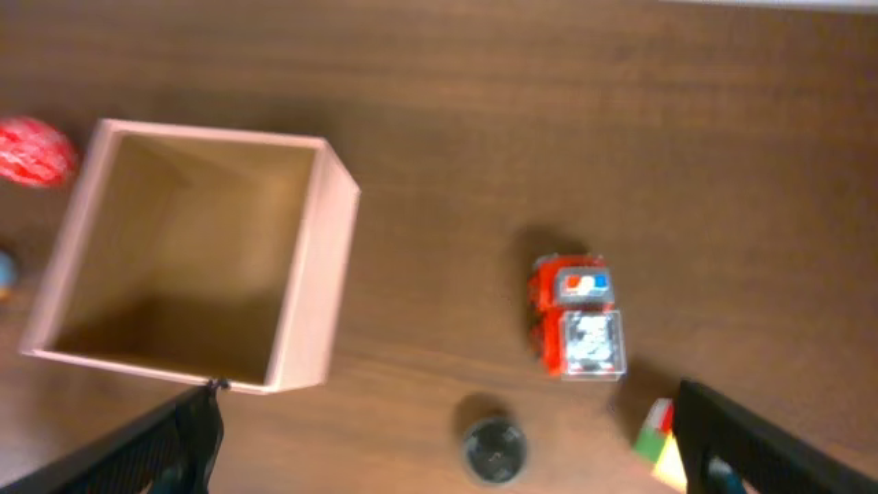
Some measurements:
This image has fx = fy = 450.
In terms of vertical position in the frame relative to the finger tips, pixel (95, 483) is further down.
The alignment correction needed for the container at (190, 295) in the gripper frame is 23.6 cm to the left and 14.8 cm down.
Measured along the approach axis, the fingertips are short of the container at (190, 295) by 29.2 cm.
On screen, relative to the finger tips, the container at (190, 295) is higher.
